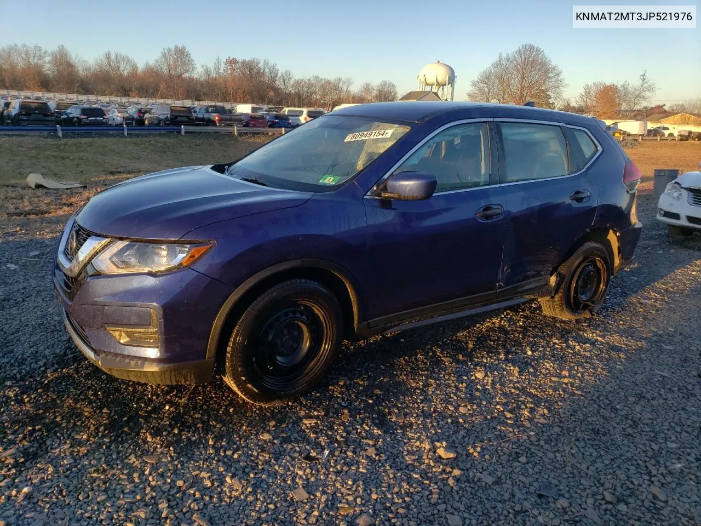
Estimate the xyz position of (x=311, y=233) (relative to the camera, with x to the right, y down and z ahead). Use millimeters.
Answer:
(-218, -165, 2871)

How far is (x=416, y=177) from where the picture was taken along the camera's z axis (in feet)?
10.1

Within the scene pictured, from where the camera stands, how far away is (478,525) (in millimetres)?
2238

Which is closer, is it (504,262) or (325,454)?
(325,454)

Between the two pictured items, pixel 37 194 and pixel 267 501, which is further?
pixel 37 194

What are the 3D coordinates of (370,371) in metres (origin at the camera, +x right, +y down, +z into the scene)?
(0.14, 0.75, 3.51)

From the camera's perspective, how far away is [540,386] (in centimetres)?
344

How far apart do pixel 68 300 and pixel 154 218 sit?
0.71m

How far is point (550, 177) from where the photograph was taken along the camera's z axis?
13.3ft

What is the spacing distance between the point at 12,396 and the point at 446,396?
2.60 meters

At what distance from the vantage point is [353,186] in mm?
3113

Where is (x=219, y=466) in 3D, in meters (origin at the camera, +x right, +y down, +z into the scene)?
(-0.64, 1.00, 2.51)

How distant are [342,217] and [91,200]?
5.56 ft

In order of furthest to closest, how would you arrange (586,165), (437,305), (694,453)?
(586,165)
(437,305)
(694,453)

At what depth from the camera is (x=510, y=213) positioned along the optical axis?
146 inches

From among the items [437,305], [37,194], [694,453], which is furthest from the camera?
[37,194]

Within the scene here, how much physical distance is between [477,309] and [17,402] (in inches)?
119

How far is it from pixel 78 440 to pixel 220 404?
2.46 ft

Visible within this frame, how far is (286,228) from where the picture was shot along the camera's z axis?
2801 mm

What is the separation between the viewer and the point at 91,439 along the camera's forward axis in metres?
2.64

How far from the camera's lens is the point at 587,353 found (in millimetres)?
3955

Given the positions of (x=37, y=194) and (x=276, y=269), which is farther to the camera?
(x=37, y=194)

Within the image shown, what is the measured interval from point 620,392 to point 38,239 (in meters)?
6.65
